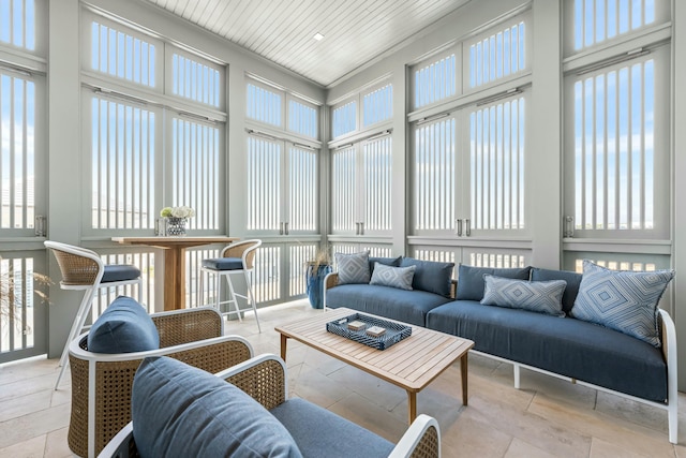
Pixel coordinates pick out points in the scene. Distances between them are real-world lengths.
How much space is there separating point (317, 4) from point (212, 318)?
3268 mm

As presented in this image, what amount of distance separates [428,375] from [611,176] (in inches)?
96.8

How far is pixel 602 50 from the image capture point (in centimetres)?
258

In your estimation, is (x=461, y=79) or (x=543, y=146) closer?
(x=543, y=146)

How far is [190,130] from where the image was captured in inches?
148

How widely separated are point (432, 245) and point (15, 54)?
451cm

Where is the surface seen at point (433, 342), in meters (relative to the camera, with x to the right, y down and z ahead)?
(0.60, 0.76, 2.00)

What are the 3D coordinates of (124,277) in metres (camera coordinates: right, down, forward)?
(-1.88, 0.42, 2.59)

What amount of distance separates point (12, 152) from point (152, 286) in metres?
1.72

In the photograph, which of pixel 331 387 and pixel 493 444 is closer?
pixel 493 444

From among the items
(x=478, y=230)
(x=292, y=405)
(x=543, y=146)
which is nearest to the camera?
(x=292, y=405)

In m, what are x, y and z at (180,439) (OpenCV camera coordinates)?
(-0.34, 0.44, 0.63)

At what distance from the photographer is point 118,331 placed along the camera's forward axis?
1193 mm

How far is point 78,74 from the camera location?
2.90 m

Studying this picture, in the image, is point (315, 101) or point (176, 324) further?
point (315, 101)

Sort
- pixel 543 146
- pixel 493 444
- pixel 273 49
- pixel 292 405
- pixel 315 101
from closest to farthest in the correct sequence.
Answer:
pixel 292 405
pixel 493 444
pixel 543 146
pixel 273 49
pixel 315 101

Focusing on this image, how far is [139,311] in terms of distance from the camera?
151cm

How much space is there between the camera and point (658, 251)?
232 centimetres

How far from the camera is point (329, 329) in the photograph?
7.18 feet

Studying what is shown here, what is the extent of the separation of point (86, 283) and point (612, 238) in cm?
434

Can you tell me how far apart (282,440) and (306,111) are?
201 inches

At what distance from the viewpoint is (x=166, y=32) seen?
3.42 m

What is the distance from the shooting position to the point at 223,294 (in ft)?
13.1
